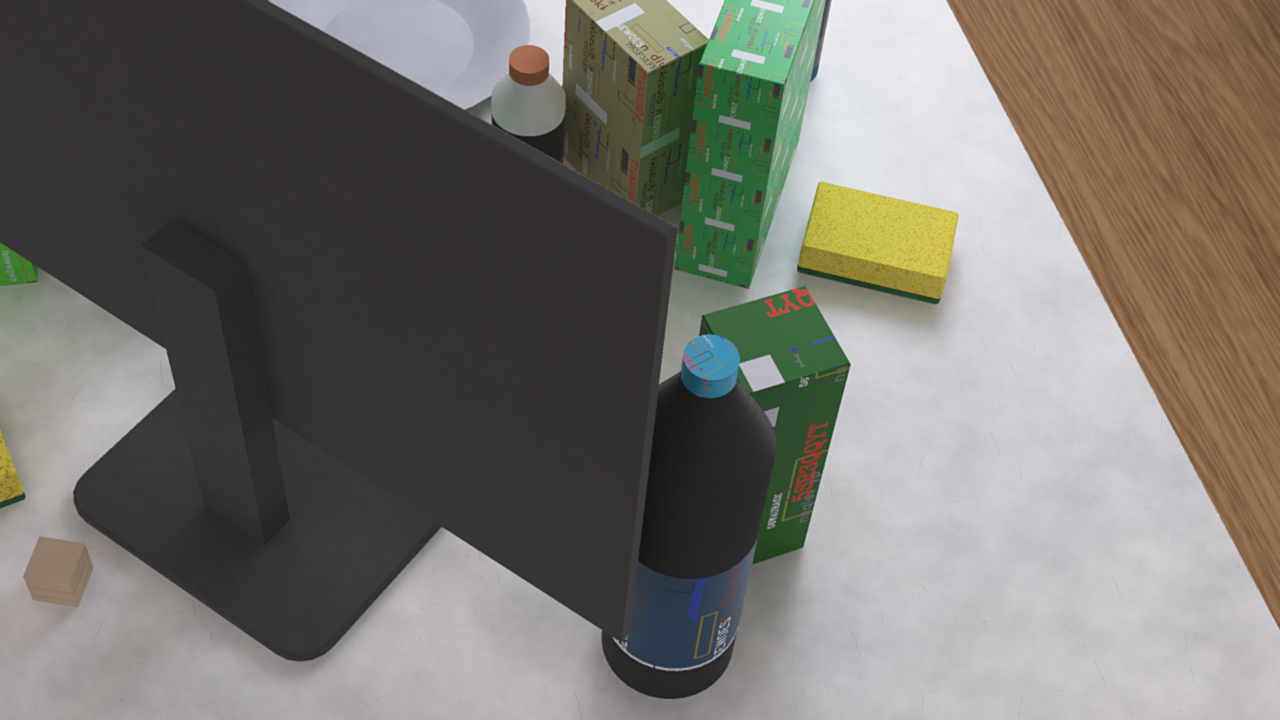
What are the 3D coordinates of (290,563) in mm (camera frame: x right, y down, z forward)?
(-233, 135, 1207)

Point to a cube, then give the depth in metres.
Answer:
[58, 571], 1.169 metres

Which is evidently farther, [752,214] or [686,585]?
[752,214]

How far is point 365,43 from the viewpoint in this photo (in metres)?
1.515

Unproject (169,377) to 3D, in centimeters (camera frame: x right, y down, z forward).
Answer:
(-33.8, 1.3, 130.4)

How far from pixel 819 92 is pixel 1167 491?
0.449 meters

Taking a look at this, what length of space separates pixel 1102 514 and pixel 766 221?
12.92 inches

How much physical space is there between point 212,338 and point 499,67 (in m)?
0.519

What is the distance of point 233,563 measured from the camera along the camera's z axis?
1204mm

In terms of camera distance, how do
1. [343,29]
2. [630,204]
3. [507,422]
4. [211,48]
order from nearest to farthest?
[630,204] < [211,48] < [507,422] < [343,29]

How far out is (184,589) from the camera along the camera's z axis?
119.7 cm

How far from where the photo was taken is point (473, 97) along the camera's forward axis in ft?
4.797

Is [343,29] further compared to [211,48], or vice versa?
[343,29]

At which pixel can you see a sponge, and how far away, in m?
(878, 242), 1.382 m

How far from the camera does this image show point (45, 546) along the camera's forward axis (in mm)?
1180

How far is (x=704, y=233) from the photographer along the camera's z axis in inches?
53.18

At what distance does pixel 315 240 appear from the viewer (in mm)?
950

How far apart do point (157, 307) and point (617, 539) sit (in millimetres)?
310

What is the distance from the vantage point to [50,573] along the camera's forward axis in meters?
1.168
